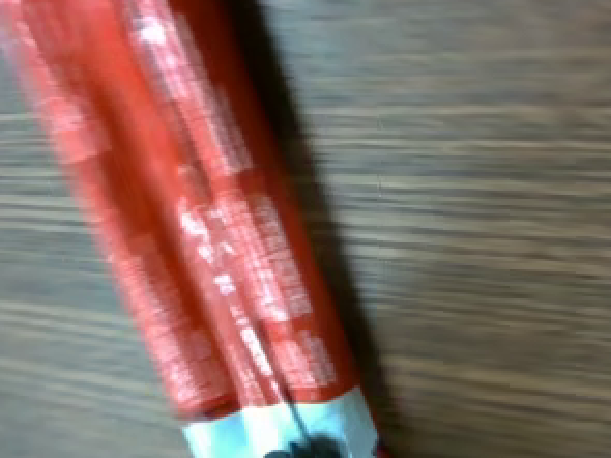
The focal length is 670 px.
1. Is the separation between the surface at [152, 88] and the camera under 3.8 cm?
no
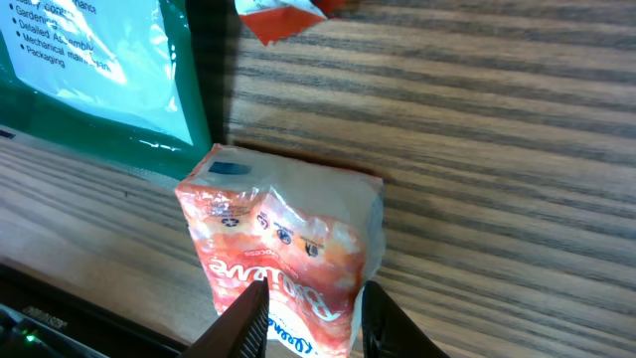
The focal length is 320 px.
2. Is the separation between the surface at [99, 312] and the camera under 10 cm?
no
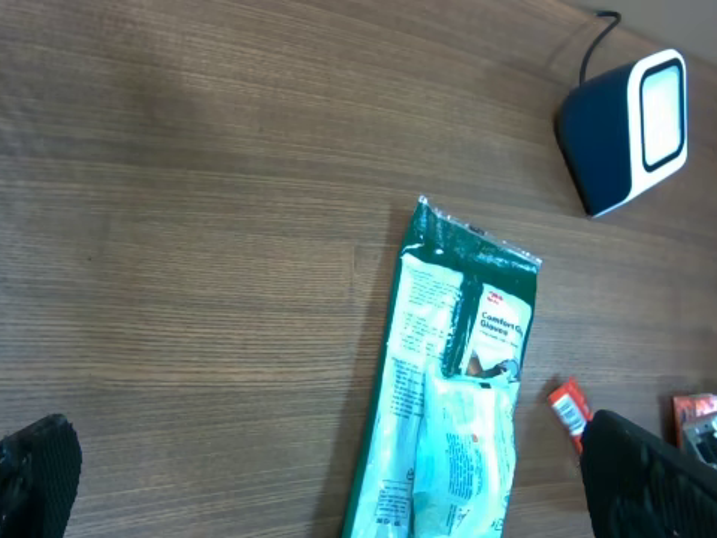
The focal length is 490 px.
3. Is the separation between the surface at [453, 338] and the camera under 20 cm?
no
